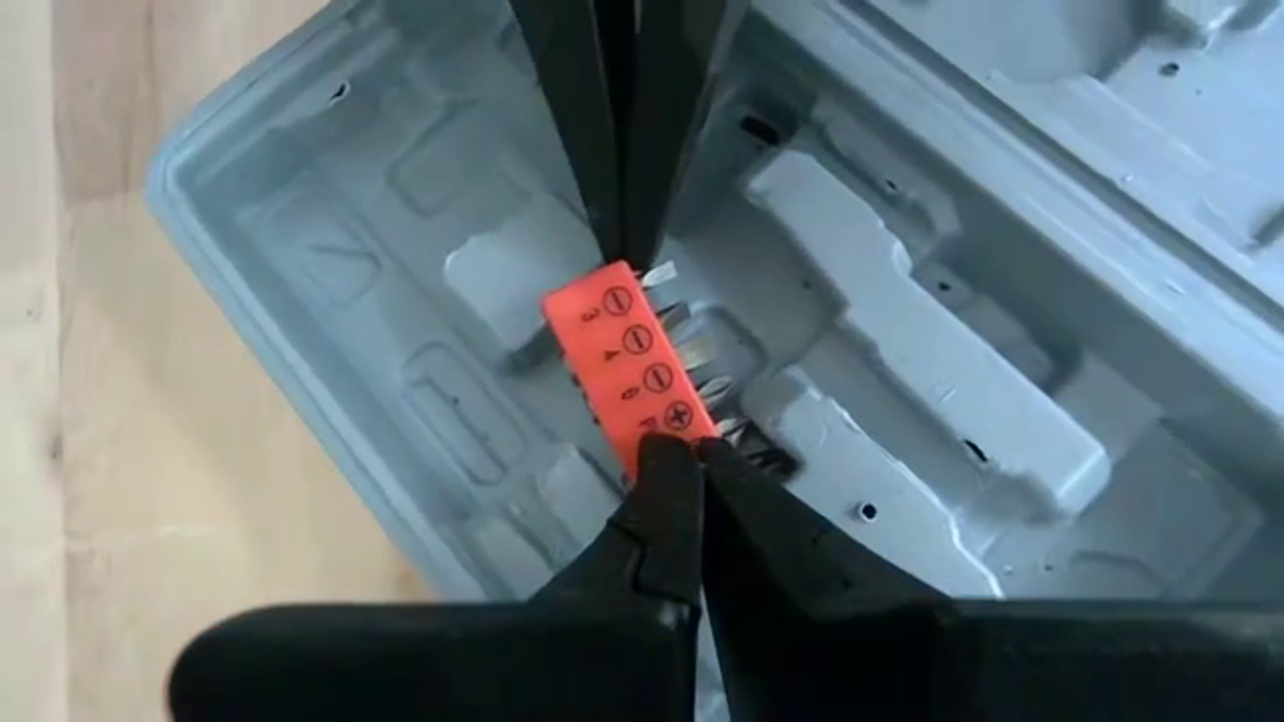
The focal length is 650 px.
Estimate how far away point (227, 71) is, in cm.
17.0
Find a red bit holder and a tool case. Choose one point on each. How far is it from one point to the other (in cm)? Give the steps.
Red bit holder: pixel (608, 329), depth ≈ 11.7 cm
Tool case: pixel (970, 297), depth ≈ 13.5 cm
Offset in the image plane ≈ 7.5 cm
Depth offset = 13.5 − 11.7 = 1.8 cm
Distance = √(offset in the image plane² + depth offset²) = √(7.5² + 1.8²) = 7.7 cm
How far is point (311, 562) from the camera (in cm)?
13.6
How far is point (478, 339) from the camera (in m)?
0.14
